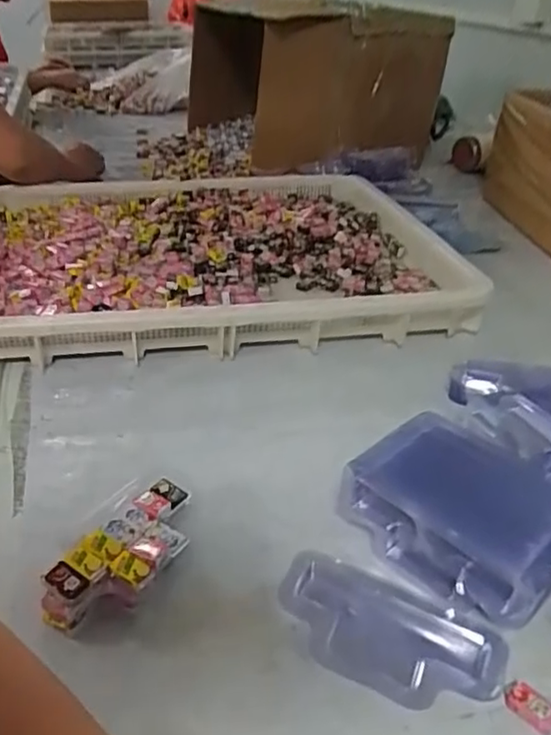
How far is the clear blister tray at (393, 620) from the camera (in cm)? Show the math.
Endpoints: (278, 591), (502, 687)
True span ≈ 15.6 cm
Span in pixels = sqrt((502 - 278)^2 + (687 - 591)^2) = 244 px
Focal length ≈ 640 px
Depth = focal length * true span / span in pixels = 640 * 15.6 / 244 = 40.9 cm
